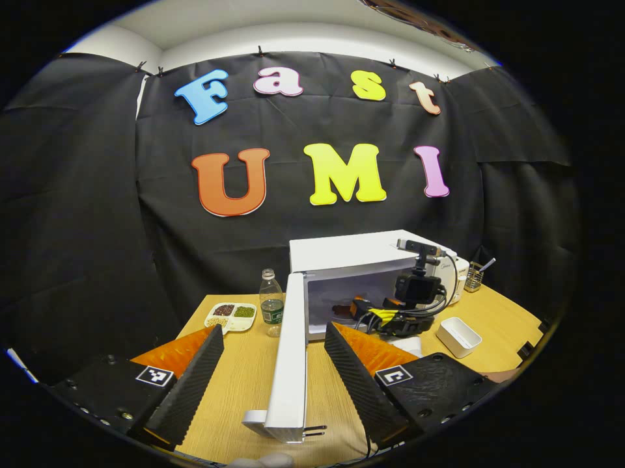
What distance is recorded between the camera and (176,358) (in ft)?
0.25

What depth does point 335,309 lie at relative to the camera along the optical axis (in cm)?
53.9

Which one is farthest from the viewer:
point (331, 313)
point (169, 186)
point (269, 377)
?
point (169, 186)

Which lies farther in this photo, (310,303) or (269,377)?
(310,303)

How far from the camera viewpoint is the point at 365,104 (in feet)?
2.54

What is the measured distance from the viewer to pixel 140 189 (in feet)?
1.90

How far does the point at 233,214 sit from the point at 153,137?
52.2cm

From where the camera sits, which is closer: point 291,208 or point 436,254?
point 436,254

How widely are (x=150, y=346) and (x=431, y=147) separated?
164.5cm

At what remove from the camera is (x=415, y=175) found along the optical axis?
849mm

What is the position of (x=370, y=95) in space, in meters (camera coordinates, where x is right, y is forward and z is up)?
(0.314, 0.767, 0.755)

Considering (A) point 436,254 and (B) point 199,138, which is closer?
(A) point 436,254

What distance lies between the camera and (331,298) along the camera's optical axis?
0.60m

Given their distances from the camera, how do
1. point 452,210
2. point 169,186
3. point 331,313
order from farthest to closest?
1. point 452,210
2. point 169,186
3. point 331,313

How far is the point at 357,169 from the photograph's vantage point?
81.4cm

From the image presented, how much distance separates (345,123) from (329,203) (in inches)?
16.36

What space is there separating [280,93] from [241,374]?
1094 mm

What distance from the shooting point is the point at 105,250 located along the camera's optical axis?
429 mm

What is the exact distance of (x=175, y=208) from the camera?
64.8 cm

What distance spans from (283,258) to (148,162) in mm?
703

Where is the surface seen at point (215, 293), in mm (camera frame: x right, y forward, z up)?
(-387, 742, -277)

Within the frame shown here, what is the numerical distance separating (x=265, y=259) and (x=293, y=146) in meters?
0.51

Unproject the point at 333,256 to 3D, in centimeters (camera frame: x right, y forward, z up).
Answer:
(4.8, 45.6, -5.6)
